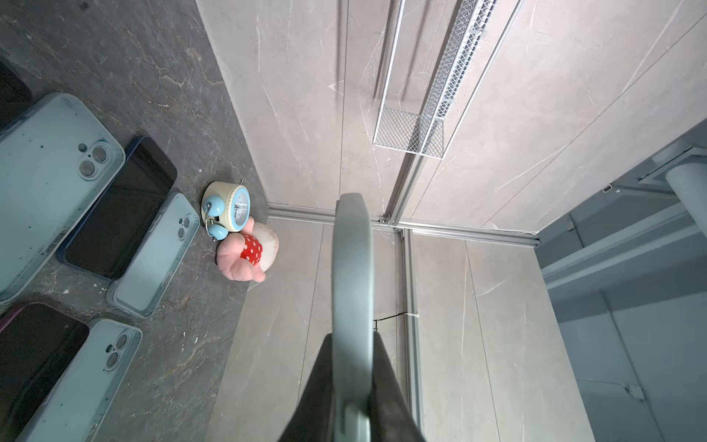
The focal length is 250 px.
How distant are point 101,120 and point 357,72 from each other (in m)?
0.372

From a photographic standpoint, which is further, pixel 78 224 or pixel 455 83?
pixel 455 83

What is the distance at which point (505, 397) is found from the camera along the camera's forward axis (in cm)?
65.2

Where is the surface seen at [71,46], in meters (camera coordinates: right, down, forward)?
(-0.244, -0.131, 0.213)

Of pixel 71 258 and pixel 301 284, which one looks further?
pixel 301 284

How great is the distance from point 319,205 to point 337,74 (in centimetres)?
43.5

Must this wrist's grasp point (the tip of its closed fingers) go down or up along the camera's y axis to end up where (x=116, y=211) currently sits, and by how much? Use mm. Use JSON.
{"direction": "up", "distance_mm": 49}

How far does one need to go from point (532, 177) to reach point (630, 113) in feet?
0.674

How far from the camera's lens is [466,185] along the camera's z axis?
693 millimetres

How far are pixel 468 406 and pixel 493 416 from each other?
0.064 meters

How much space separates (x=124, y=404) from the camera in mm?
309

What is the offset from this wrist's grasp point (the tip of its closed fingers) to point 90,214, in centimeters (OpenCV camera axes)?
(-25.5, -4.7, 14.7)

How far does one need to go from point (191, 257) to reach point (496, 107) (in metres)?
0.623

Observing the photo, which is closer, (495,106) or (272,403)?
(495,106)

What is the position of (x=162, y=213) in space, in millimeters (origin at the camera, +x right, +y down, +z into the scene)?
(-260, 5, 337)

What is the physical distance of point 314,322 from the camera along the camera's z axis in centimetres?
71.0

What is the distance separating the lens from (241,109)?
1.767ft

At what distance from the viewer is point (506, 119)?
514 millimetres

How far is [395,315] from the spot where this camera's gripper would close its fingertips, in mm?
692

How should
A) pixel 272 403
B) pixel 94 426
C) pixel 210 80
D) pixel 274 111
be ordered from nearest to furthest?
pixel 94 426, pixel 210 80, pixel 274 111, pixel 272 403

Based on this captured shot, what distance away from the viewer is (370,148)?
61.2cm

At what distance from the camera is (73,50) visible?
21.5 cm

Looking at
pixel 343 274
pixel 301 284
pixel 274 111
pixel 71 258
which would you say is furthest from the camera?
pixel 301 284

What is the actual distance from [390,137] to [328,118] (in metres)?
0.171

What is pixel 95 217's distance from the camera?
0.807 ft

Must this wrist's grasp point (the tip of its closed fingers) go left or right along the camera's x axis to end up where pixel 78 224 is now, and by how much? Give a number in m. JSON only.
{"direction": "left", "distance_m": 0.258}

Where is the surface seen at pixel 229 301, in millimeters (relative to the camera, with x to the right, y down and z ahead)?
(-288, 200, 576)
